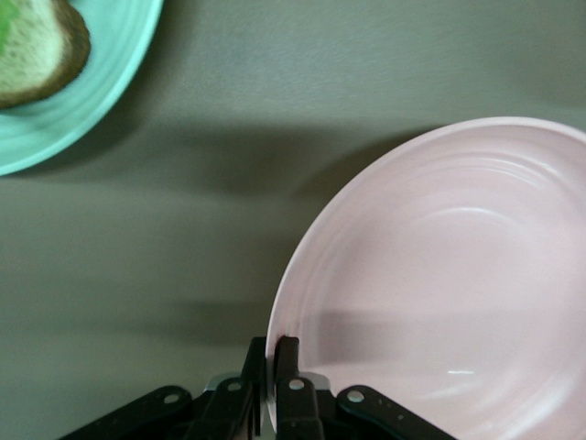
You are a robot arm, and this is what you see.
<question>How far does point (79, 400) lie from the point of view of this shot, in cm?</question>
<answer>20.1 cm from the camera.</answer>
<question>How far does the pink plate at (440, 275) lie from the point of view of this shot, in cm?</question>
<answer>17.6 cm from the camera.</answer>
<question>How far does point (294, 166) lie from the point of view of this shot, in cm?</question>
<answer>16.5 cm from the camera.</answer>
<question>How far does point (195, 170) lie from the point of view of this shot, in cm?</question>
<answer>16.4 cm from the camera.</answer>
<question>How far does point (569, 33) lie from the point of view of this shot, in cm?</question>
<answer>15.0 cm from the camera.</answer>
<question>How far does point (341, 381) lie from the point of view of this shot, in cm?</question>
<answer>18.3 cm from the camera.</answer>
